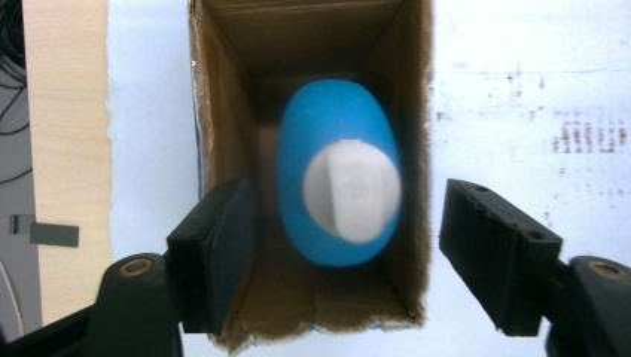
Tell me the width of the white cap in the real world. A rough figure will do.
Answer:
36 mm
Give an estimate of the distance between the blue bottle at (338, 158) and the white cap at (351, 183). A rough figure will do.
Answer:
11 mm
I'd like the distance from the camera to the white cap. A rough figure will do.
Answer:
119 mm
